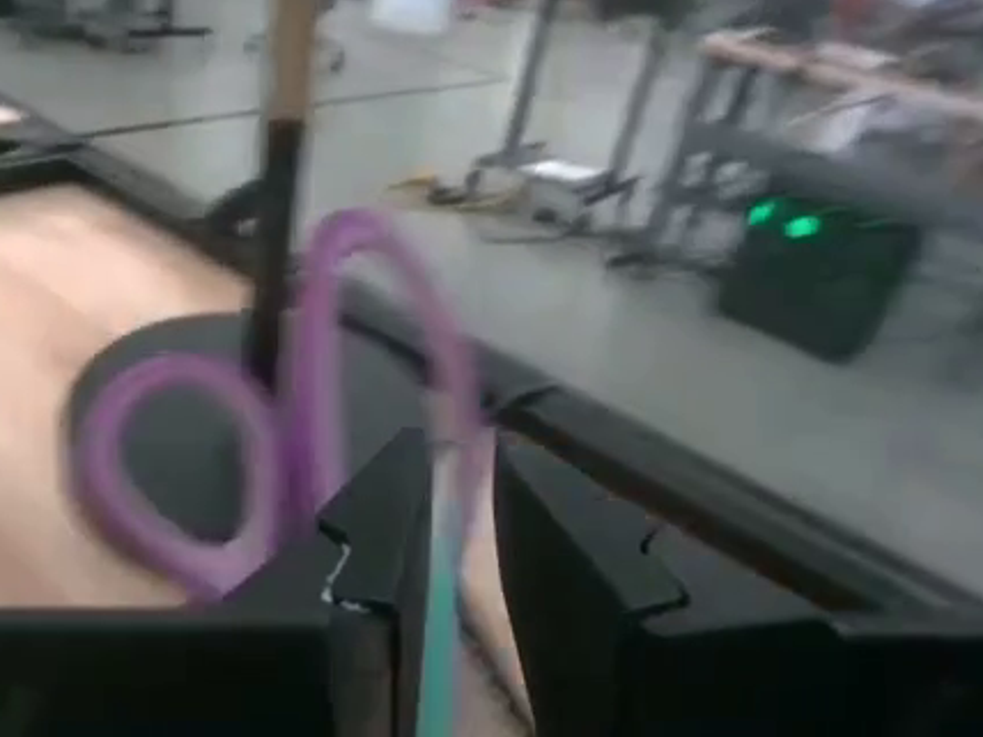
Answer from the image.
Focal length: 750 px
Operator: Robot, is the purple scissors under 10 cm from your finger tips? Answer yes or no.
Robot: yes
